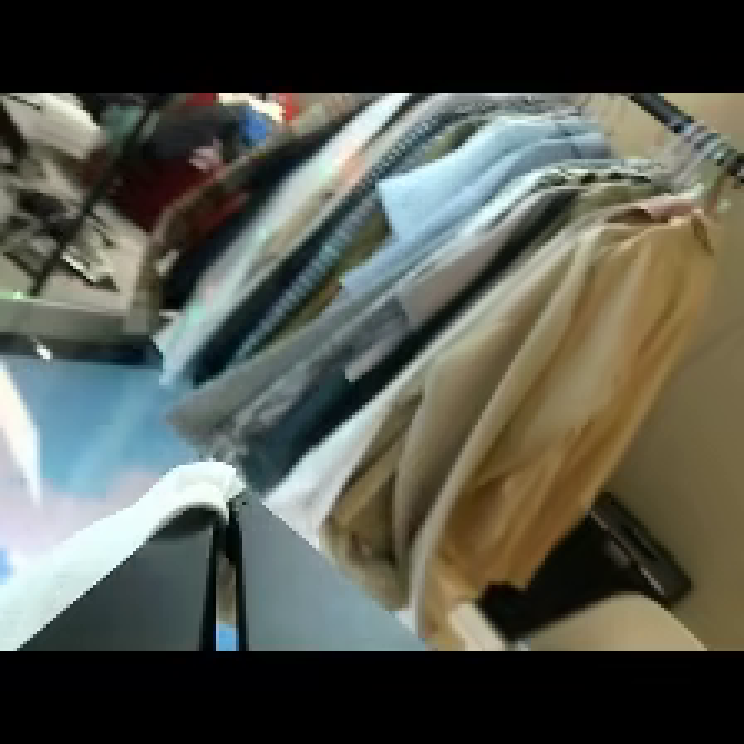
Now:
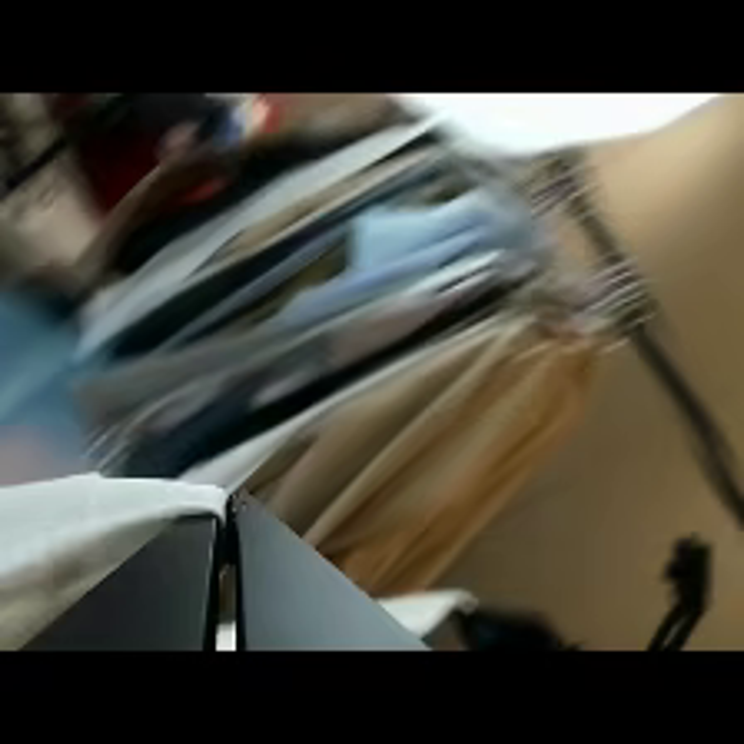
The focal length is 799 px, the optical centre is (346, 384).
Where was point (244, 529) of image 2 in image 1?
on the gripper
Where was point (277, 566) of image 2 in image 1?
on the gripper
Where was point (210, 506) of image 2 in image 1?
on the gripper
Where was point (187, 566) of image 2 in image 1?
on the gripper
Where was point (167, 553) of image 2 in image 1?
on the gripper
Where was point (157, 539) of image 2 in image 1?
on the gripper
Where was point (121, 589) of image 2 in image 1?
on the gripper
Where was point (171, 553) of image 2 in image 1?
on the gripper
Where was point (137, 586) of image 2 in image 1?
on the gripper
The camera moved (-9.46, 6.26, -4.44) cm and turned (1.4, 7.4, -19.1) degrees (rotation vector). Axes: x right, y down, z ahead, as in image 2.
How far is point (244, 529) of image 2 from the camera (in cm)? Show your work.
Same point in image 1: it moves with the camera, so can't triangulate
Estimated depth ≈ 13.9 cm
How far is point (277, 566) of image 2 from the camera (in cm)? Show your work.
Same point in image 1: it moves with the camera, so can't triangulate
Estimated depth ≈ 12.4 cm
